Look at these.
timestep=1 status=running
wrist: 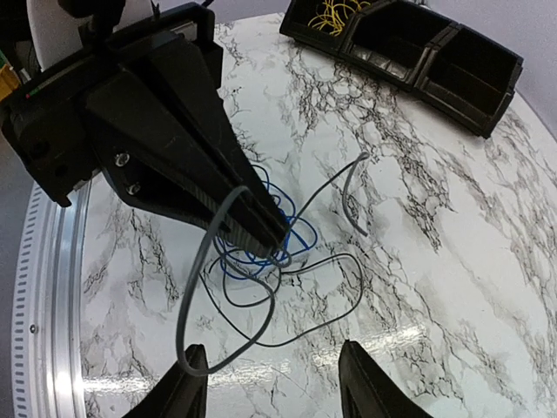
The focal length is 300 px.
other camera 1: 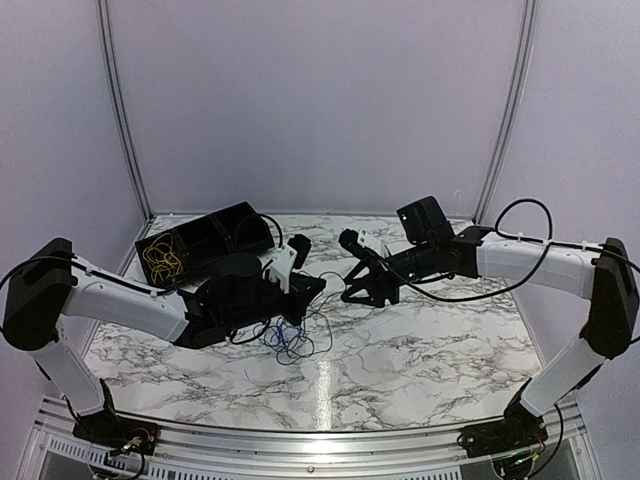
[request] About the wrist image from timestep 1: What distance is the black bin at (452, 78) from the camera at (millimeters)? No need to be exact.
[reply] 398 mm
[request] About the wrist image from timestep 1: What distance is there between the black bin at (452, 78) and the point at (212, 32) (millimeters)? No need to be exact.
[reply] 444 mm
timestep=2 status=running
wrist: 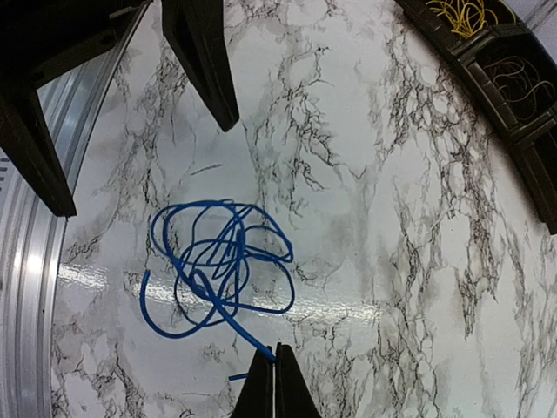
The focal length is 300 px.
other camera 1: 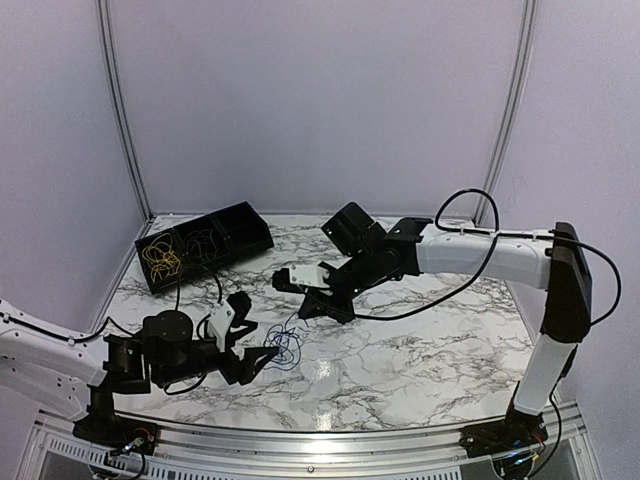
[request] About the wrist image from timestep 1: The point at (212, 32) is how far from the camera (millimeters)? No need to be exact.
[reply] 124 mm
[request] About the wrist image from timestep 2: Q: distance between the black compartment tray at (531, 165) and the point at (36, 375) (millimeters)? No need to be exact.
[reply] 555 mm
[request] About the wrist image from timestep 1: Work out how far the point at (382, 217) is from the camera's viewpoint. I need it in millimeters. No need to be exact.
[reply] 294 mm
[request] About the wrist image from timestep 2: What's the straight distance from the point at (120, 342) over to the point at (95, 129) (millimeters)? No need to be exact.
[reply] 196 mm
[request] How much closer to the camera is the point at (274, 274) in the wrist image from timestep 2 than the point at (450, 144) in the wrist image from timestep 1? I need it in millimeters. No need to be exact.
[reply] 101 mm
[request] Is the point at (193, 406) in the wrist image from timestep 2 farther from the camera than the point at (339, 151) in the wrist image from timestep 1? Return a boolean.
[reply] false
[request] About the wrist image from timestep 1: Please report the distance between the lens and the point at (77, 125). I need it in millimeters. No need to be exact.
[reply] 85 mm
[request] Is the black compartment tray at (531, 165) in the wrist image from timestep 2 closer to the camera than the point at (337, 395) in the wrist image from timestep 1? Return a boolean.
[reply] false
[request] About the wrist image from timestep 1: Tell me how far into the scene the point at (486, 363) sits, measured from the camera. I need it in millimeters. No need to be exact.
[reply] 207 mm
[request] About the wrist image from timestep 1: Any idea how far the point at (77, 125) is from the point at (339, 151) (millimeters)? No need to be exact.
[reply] 296 mm
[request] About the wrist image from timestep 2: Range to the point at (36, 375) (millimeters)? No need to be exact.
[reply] 185 mm
